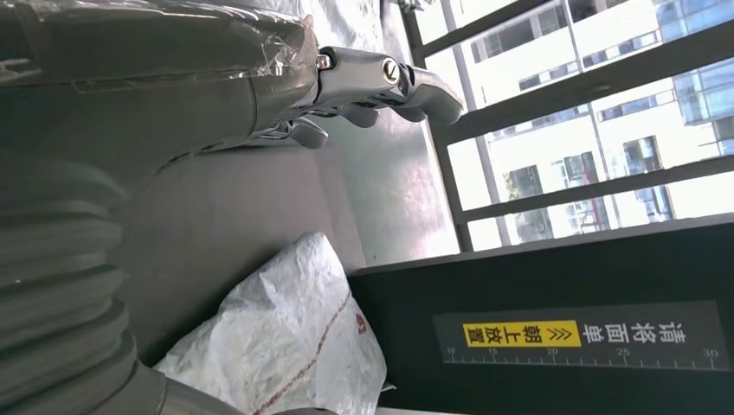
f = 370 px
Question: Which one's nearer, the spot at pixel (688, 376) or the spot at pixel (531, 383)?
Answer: Going with the spot at pixel (688, 376).

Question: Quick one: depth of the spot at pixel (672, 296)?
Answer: Somewhere near 0.240 m.

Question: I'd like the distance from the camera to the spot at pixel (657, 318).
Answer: Close to 0.247 m.

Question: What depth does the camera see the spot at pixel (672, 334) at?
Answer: It's roughly 0.243 m from the lens.

